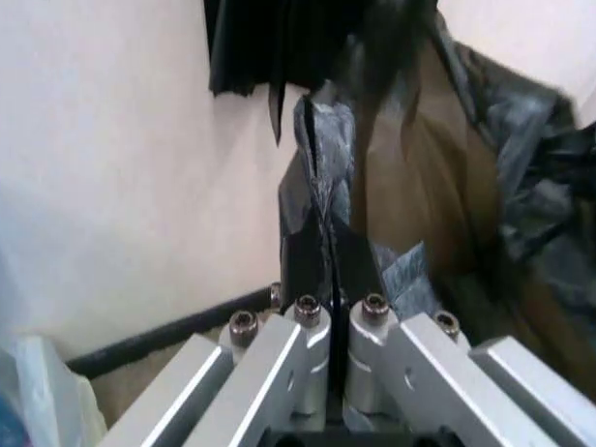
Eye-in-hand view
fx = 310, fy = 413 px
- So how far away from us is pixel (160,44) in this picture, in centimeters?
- about 36.1 centimeters
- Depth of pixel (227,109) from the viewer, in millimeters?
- about 438 millimeters
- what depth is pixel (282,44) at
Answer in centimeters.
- about 36.8 centimeters
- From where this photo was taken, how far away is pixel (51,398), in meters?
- about 0.435 meters
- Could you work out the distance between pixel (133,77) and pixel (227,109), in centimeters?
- about 12.1 centimeters
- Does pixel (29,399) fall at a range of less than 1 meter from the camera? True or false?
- true
